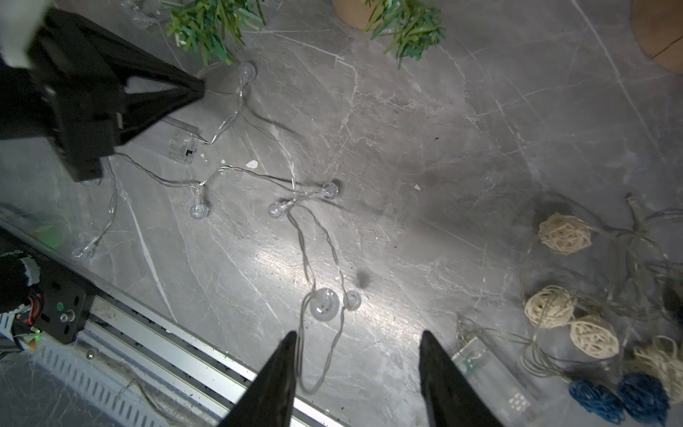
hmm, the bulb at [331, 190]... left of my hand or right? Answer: left
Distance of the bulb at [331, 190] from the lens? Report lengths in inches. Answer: 9.7 inches
